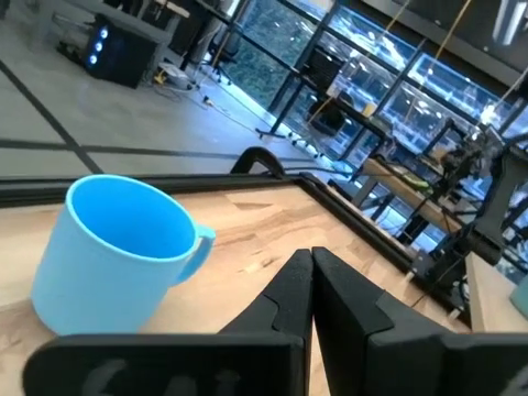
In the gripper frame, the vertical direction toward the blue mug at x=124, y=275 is down.
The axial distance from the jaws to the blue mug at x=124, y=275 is 0.087 m.
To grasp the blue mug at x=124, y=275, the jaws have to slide left.
